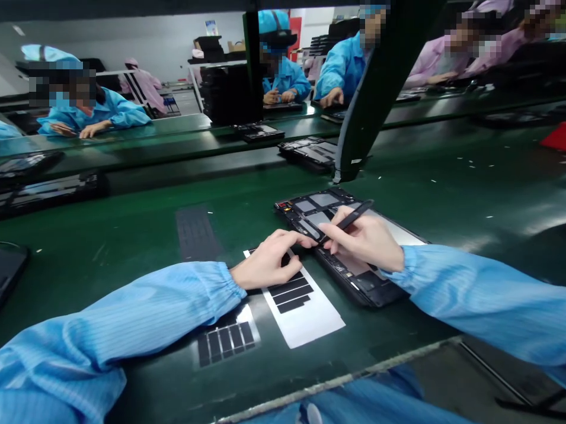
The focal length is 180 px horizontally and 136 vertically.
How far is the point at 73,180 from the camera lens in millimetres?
428

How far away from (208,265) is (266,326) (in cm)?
11.8

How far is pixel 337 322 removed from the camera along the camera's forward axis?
0.735ft

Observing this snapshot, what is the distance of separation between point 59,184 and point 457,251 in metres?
0.811

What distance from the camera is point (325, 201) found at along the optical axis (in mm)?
369

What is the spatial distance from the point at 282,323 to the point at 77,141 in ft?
4.266

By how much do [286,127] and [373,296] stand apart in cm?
114.4

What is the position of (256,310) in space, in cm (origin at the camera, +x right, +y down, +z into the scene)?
(-3.5, 16.4, 22.8)

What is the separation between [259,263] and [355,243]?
4.68 inches

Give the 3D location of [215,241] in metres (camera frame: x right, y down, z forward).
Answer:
(-0.120, 0.068, 0.309)

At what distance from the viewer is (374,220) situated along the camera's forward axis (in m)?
0.233

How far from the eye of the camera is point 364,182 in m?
0.461

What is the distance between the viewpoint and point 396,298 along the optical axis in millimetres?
229

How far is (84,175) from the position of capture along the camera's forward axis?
0.453m

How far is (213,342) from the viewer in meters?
0.198

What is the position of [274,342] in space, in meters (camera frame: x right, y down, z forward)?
(-0.011, 0.192, 0.203)

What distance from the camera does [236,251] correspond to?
292 mm

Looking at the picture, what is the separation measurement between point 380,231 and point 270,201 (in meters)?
0.229
